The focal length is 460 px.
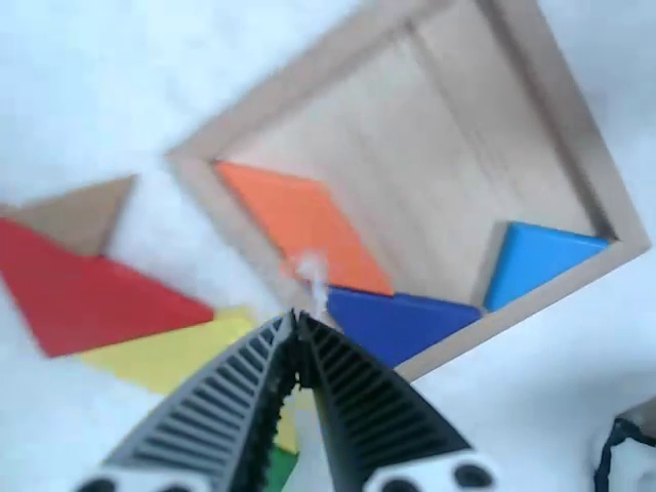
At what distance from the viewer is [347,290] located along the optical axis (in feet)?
0.56

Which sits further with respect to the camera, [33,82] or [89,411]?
[89,411]

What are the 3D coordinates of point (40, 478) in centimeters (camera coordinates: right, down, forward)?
(-13.6, 10.9, 21.9)

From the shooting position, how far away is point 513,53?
0.15m

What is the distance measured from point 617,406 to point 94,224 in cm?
22.0

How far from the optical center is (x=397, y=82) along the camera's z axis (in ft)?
0.50

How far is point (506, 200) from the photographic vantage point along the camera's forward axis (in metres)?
0.17

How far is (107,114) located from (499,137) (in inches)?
5.24

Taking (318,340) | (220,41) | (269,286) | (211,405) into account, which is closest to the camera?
(211,405)

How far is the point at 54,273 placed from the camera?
0.17m

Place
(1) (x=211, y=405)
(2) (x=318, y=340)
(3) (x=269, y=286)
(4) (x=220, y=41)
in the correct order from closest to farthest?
(1) (x=211, y=405), (2) (x=318, y=340), (4) (x=220, y=41), (3) (x=269, y=286)

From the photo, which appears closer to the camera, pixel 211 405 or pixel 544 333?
pixel 211 405

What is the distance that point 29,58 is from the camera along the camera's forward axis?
15.1cm

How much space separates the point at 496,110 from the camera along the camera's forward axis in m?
0.15

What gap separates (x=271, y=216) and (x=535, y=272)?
9.8 cm

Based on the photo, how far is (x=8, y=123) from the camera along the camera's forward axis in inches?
6.25

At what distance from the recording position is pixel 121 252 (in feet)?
0.57

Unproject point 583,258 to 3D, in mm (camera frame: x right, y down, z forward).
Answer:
(93, 4, 168)

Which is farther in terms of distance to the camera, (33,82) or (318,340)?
(33,82)

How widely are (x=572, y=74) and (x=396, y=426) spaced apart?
0.13m

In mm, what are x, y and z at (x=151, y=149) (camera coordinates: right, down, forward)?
(-61, -34, 161)

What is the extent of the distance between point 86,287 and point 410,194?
12.3 centimetres

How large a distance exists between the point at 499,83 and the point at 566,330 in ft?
0.33
